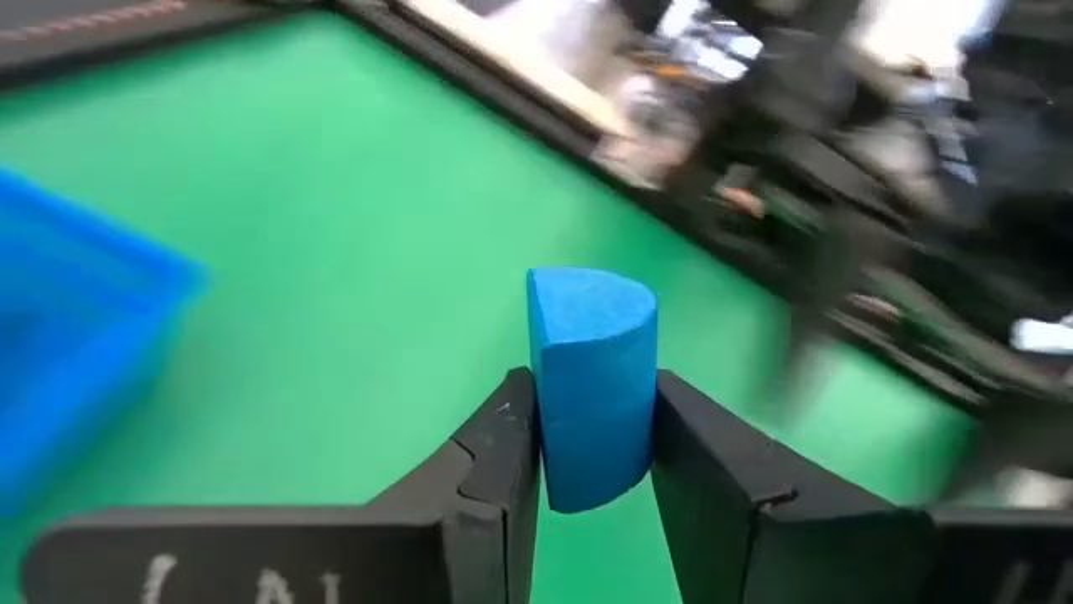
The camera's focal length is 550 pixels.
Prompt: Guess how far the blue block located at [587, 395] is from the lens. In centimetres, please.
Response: 8.4 centimetres

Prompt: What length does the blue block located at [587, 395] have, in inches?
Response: 1.7 inches

